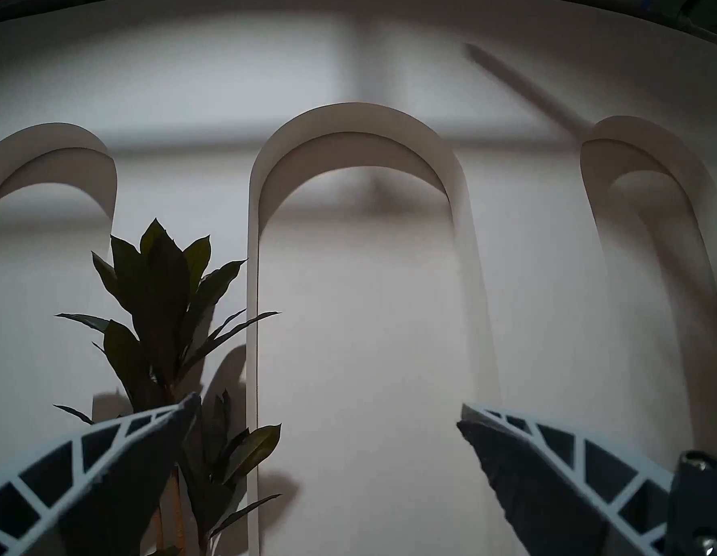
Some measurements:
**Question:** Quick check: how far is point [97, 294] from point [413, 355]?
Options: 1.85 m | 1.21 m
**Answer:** 1.21 m

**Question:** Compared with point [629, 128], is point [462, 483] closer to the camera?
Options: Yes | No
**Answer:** Yes

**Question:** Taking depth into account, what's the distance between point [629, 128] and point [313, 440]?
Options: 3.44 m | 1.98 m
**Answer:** 1.98 m

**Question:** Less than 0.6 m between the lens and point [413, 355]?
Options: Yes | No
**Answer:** No

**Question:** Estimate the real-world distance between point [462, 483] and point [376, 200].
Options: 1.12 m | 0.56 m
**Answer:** 1.12 m

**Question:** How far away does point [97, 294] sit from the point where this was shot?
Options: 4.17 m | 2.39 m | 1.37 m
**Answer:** 1.37 m

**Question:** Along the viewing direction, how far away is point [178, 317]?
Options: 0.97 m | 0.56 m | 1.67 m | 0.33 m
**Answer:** 0.97 m

